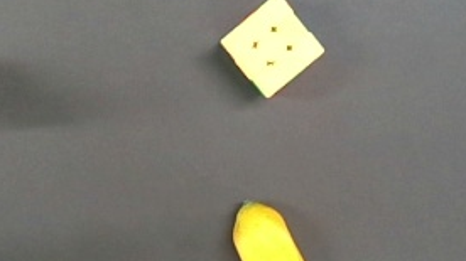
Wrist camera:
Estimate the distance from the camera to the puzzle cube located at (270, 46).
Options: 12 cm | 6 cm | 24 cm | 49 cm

49 cm

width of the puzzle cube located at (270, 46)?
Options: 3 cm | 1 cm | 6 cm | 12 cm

6 cm

